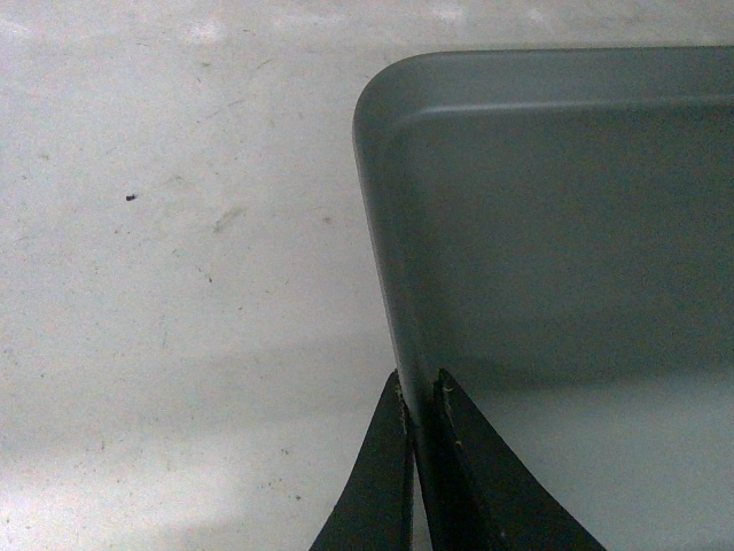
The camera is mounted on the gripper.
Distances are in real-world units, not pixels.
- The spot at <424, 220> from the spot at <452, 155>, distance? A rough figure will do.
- Somewhere around 1 in.
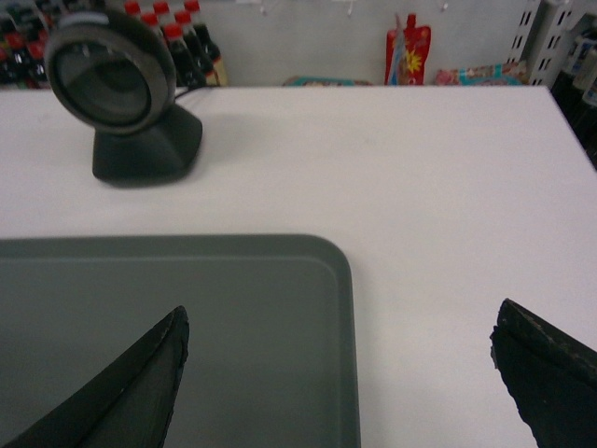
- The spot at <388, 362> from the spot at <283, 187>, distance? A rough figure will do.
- Somewhere around 7 in.
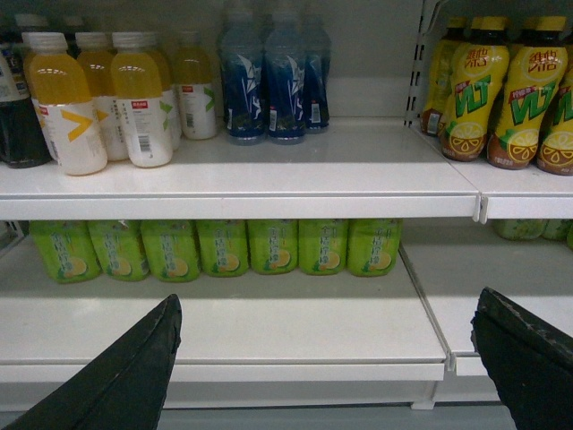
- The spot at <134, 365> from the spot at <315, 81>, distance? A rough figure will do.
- Somewhere around 26 in.
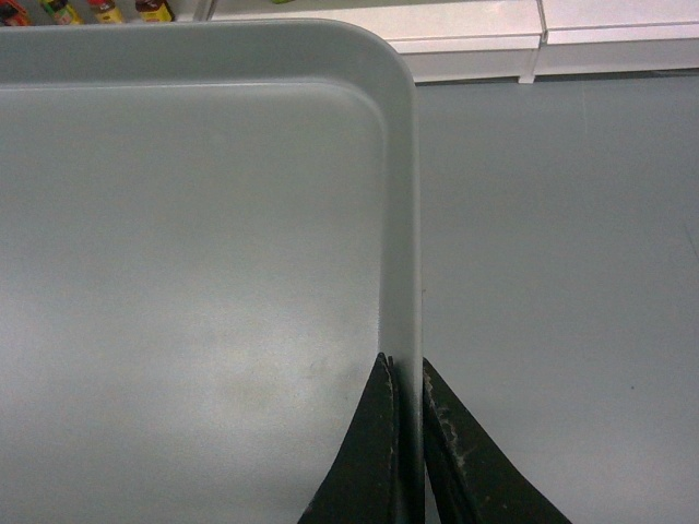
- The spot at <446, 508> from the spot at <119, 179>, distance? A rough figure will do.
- Somewhere around 5 in.
